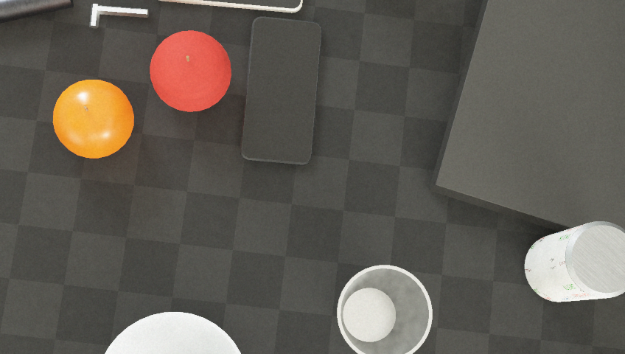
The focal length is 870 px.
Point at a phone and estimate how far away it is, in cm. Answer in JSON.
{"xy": [281, 91], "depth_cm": 86.9}
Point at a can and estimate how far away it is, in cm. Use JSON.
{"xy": [578, 263], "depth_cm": 74.4}
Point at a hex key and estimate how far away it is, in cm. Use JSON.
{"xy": [114, 12], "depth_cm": 87.1}
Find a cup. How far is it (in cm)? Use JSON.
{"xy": [385, 311], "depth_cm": 84.3}
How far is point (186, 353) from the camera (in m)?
0.823
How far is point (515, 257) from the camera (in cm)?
86.5
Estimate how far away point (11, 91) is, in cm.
85.8
